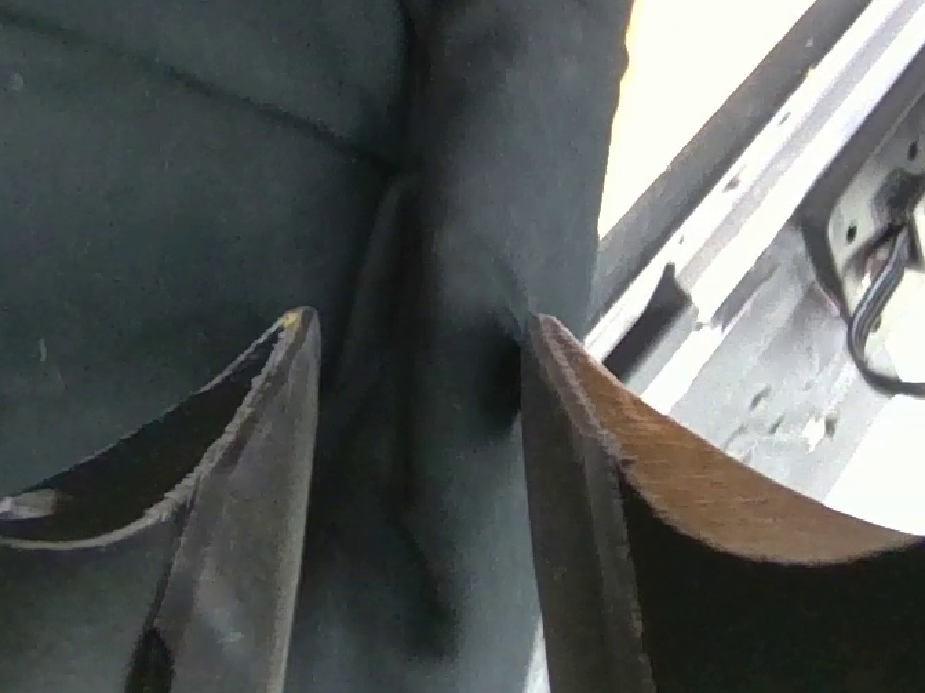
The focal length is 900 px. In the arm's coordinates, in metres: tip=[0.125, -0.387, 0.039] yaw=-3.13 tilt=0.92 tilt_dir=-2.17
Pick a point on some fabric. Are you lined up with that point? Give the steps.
Fabric: at (77, 29)
Where the gripper would land if lowered vertically: (408, 335)
Gap right in the image ≈ -0.046 m
Gap up in the image ≈ 0.050 m
Image right, in the arm's axes = (cos(yaw), sin(yaw)) = (cos(-3.13), sin(-3.13)) = (-1.000, -0.012)
Image up, in the arm's axes = (-sin(yaw), cos(yaw)) = (0.012, -1.000)
Move = gap right × image right + gap up × image up = -0.046 × (-1.000, -0.012) + 0.050 × (0.012, -1.000) = (0.047, -0.049) m
Target = tip + move = (0.125, -0.387) + (0.047, -0.049) = (0.172, -0.436) m
Length of the move = √(0.047² + (-0.049)²) = 0.068 m
Lined up (within 0.02 m)? 0.068 ≥ 0.02, so no
